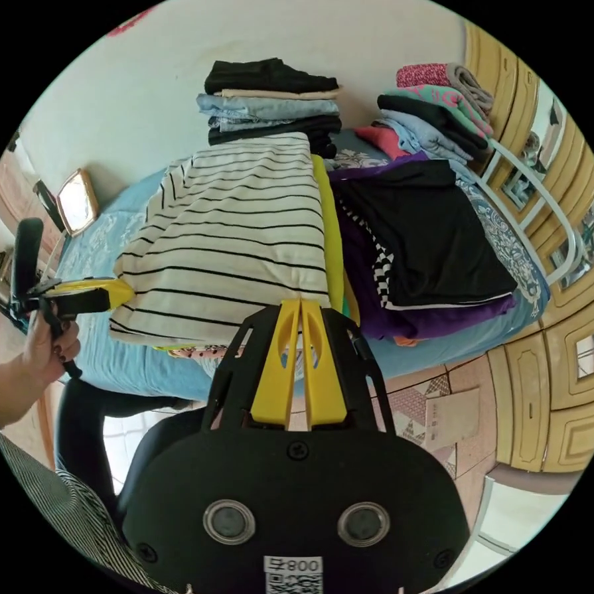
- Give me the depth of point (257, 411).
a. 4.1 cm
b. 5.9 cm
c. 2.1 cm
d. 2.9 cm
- b. 5.9 cm
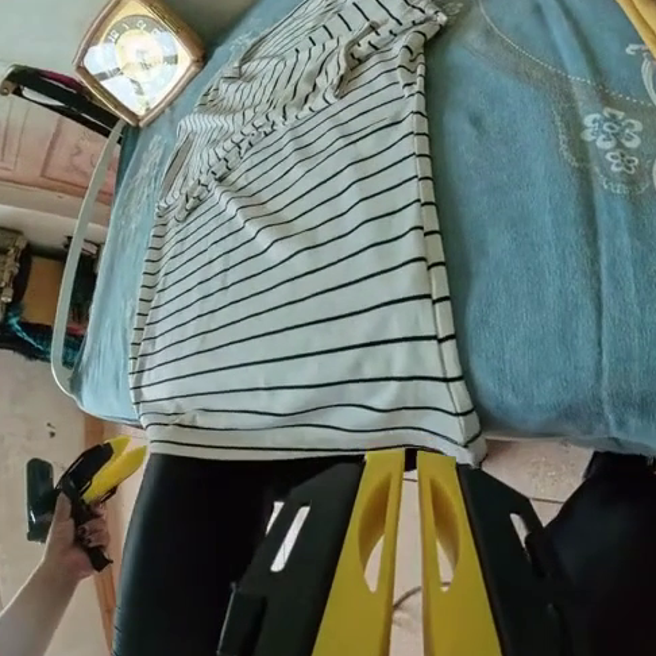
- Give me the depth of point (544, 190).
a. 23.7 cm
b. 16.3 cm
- a. 23.7 cm
